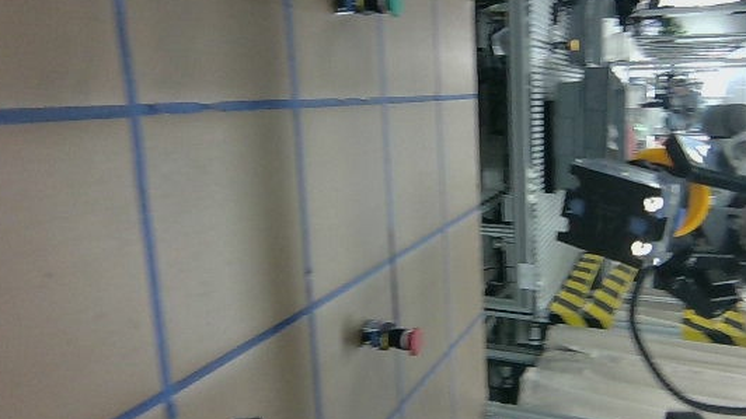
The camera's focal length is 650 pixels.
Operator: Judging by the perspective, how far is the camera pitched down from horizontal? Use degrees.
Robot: 26
